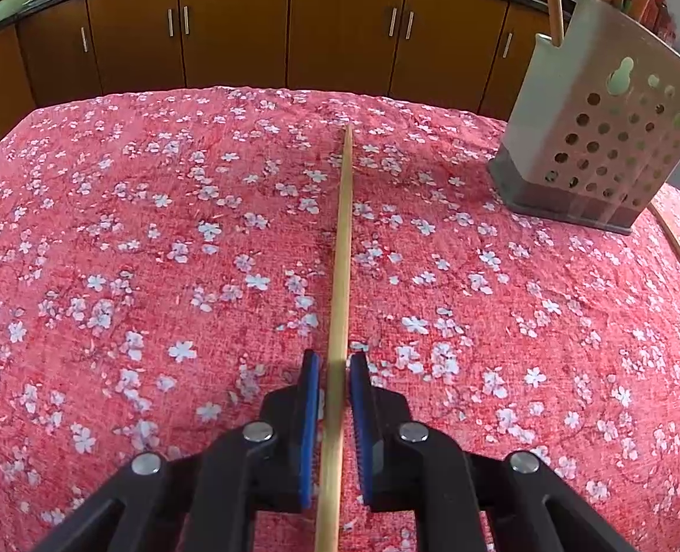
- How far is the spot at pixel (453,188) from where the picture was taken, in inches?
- 8.3in
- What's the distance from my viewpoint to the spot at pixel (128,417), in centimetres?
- 10.6cm
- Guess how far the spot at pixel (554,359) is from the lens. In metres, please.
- 0.141m
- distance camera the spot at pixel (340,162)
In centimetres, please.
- 21.3cm
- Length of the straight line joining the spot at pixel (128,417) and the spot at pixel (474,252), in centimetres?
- 17.3cm
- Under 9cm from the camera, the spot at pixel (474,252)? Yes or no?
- No
